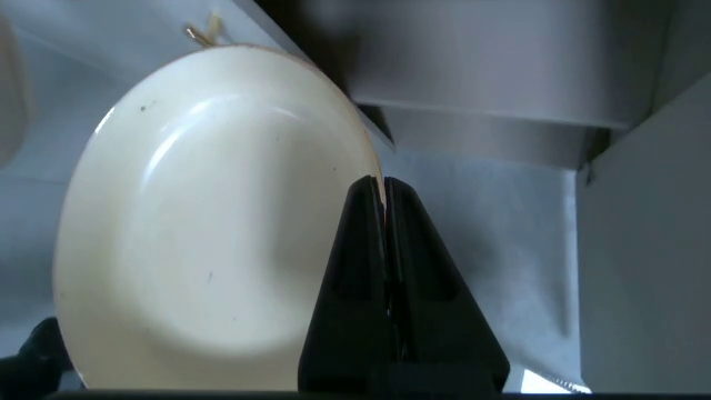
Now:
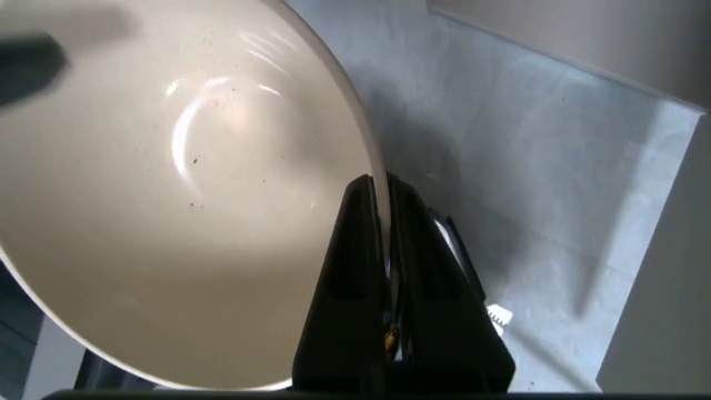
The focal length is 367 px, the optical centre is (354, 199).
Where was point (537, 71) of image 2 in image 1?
[477, 166]
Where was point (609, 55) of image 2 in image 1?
[500, 153]
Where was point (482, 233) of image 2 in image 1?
[474, 284]
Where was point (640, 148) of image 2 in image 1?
[561, 201]
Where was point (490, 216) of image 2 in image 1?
[476, 270]
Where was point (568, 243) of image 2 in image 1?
[537, 279]
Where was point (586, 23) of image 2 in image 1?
[481, 139]
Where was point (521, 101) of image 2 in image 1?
[473, 187]
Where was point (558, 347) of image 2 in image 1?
[558, 365]
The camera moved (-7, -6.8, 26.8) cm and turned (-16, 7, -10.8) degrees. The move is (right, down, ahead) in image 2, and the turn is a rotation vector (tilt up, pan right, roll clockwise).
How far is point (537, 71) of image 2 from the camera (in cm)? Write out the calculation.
Same point in image 1: (477, 166)
Lens distortion: small
With the camera's turn undone = (477, 166) rotated by (16, -7, 10.8) degrees = (448, 82)
Parallax in x = 448 - 537 = -89 px
Pixels from centre = 448 - 354 = 94 px
Depth = (focal length · move right - pixels from centre · move ahead) / parallax = (367 · (-7) - 94 · 26.8) / (-89) = (-2569 - 2519.2) / (-89) = -5088.2 / (-89) = 57.2 cm
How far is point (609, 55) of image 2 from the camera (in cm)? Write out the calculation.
Same point in image 1: (500, 153)
Lens distortion: small
With the camera's turn undone = (500, 153) rotated by (16, -7, 10.8) degrees = (474, 73)
Parallax in x = 474 - 609 = -135 px
Pixels from centre = 474 - 354 = 120 px
Depth = (focal length · move right - pixels from centre · move ahead) / parallax = (367 · (-7) - 120 · 26.8) / (-135) = (-2569 - 3216) / (-135) = -5785 / (-135) = 42.9 cm
